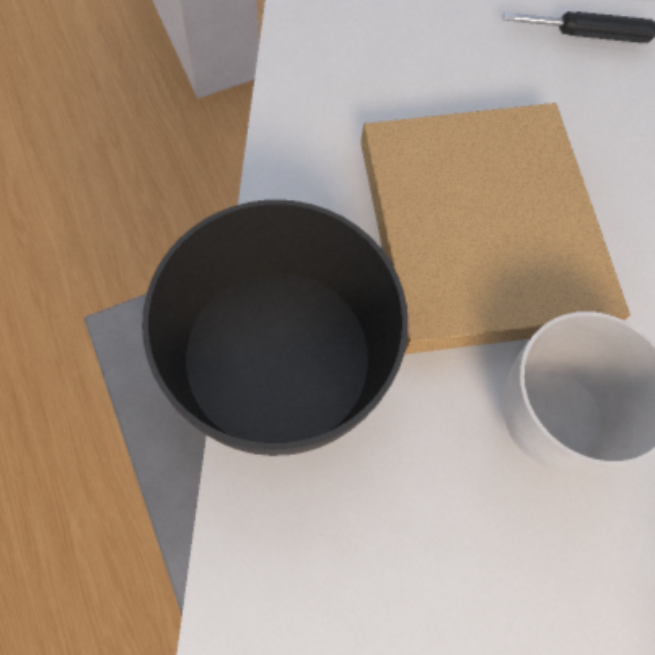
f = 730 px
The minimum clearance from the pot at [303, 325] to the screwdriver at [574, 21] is 293mm.
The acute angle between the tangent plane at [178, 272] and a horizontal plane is 84°.
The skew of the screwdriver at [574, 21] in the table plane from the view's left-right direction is 7°.
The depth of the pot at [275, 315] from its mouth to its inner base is 81mm.
